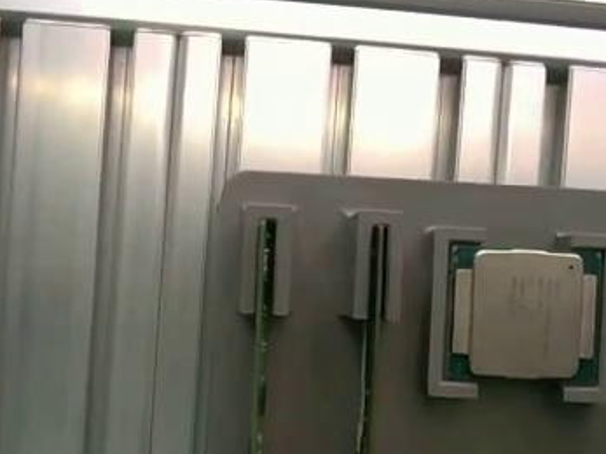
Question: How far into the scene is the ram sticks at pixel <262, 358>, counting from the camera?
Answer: 22.3 cm

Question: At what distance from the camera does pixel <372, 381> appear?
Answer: 22.3 cm

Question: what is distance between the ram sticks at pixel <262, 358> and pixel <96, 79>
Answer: 11.7 cm

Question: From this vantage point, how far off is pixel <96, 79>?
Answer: 25.2 cm

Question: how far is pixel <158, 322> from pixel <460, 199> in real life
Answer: 11.7 cm

